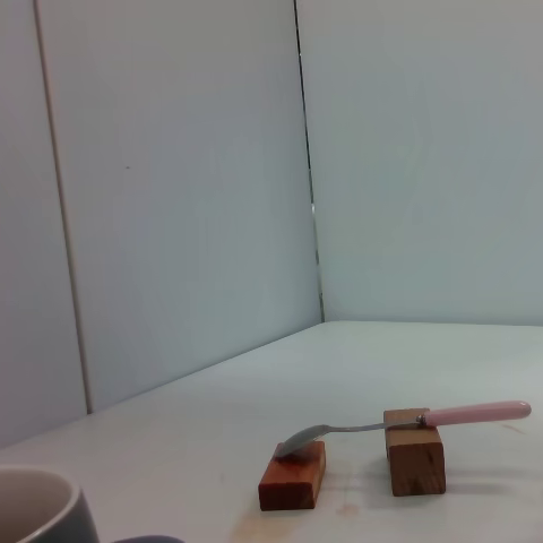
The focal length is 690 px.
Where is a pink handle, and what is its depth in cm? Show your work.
Location: (503, 410)
Opposite edges: (424, 419), (530, 408)
Size in the image = sqrt((530 - 424)^2 + (419 - 408)^2) = 107 px
Actual size: about 5.8 cm
Distance from the camera = focal length * actual size / size in the image = 690 * 5.8 / 107 = 37.4 cm
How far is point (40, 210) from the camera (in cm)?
55.7
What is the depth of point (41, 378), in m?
0.56
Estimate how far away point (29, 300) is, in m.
0.55
